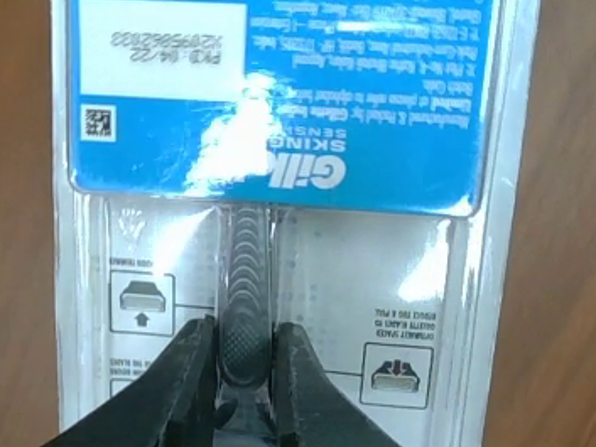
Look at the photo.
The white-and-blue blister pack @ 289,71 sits 0.129 metres from the camera.
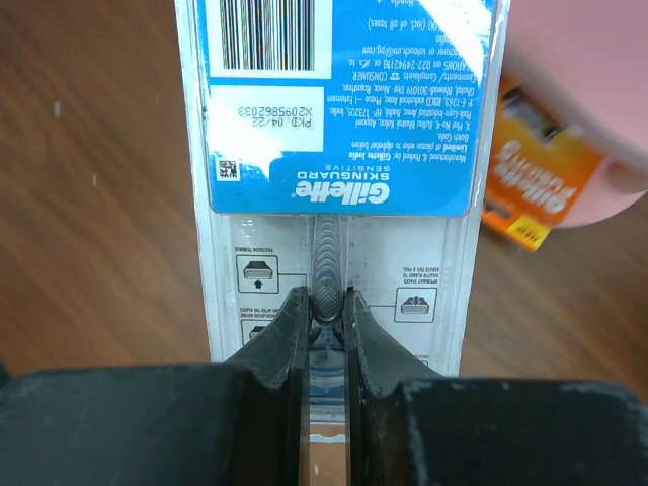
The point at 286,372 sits 0.075 metres from the camera.
